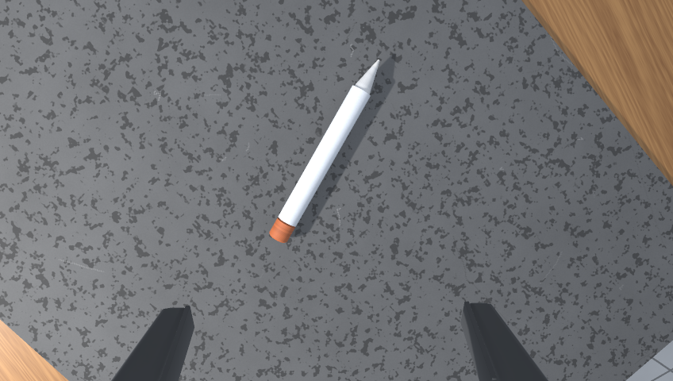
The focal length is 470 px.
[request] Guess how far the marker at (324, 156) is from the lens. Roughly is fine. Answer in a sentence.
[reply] The marker at (324, 156) sits about 11 in away.
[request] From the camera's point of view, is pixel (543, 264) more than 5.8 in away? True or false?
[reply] true
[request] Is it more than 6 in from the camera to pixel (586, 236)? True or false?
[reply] true
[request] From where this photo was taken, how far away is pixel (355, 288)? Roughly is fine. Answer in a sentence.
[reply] Pixel (355, 288) sits about 12 in away.
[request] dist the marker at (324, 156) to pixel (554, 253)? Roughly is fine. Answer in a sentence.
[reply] It comes to 6 in.
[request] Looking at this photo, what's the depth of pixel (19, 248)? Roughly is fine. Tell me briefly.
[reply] Roughly 11 in from the viewpoint.
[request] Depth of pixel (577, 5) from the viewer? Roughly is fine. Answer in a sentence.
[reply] I'd say 11 in.
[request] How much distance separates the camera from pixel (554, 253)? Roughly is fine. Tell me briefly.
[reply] 12 in, roughly.
